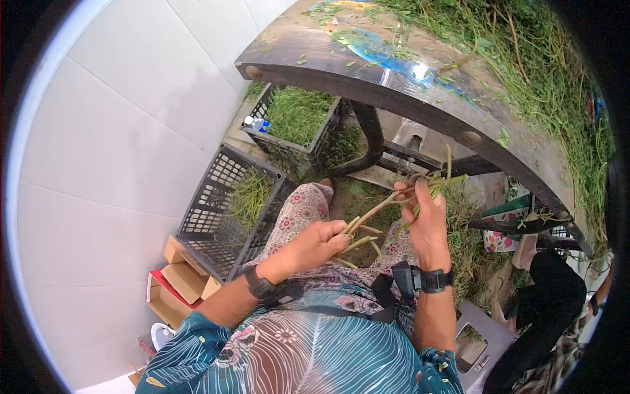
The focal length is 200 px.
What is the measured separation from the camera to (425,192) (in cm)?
25.9

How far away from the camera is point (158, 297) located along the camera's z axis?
2.739ft

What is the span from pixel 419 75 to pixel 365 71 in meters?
0.075

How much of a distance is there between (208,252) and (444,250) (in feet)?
2.983

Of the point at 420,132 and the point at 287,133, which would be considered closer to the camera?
the point at 420,132

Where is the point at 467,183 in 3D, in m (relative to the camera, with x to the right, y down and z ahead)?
(0.849, -0.110, 0.876)

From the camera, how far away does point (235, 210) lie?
39.06 inches

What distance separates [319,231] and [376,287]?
0.633ft

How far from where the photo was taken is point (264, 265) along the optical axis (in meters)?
0.274

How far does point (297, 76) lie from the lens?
0.804ft

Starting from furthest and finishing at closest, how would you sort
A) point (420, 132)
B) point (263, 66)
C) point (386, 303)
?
1. point (420, 132)
2. point (386, 303)
3. point (263, 66)

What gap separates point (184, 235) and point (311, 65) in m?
0.887

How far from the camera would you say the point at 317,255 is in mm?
271

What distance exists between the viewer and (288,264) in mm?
269

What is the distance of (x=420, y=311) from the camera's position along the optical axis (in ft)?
0.848

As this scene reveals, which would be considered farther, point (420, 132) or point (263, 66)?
point (420, 132)

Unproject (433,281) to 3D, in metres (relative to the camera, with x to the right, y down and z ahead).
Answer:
(0.178, 0.116, 0.248)

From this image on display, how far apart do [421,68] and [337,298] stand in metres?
0.374

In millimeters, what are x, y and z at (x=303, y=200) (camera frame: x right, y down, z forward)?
(-26, -7, 476)

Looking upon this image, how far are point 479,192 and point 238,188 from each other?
52.44 inches

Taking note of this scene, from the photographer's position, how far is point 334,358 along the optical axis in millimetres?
189

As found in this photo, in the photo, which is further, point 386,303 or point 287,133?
point 287,133

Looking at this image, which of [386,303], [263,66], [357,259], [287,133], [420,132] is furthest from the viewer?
[357,259]
